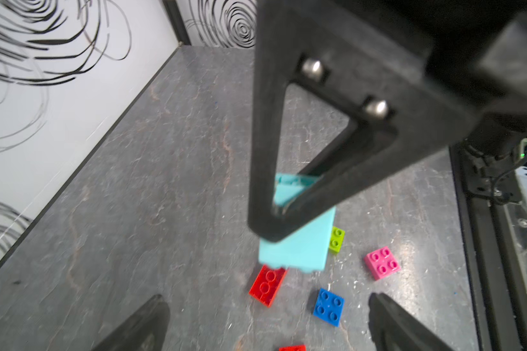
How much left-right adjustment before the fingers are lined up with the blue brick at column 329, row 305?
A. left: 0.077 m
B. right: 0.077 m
B. right: 0.077 m
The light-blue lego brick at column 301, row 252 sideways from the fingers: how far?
right: 0.015 m
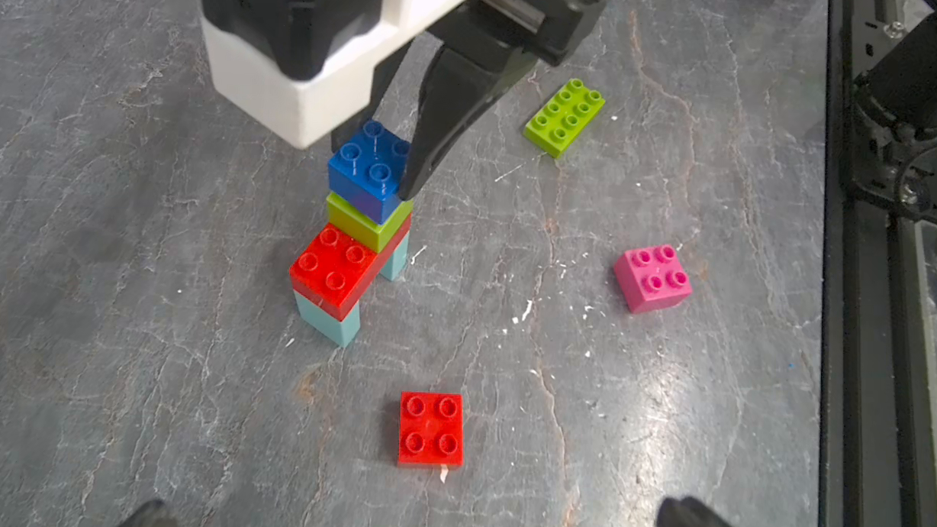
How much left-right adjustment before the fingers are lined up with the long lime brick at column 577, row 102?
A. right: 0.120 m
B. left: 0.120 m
A. right: 0.120 m
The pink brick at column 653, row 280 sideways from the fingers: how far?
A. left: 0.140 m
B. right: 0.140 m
B. right: 0.140 m
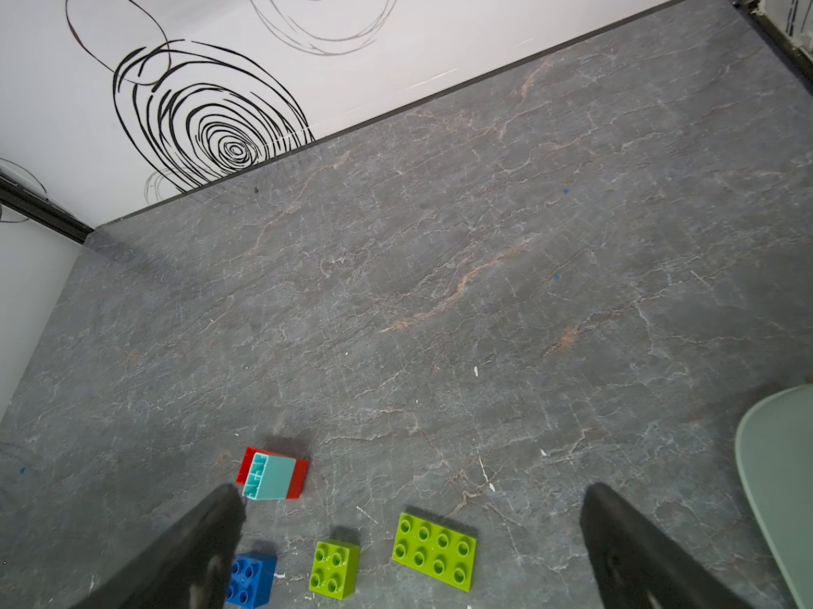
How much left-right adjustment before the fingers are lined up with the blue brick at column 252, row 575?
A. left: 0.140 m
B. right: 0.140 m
A. left: 0.140 m
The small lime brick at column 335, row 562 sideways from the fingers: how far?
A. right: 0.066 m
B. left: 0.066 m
B. left: 0.066 m
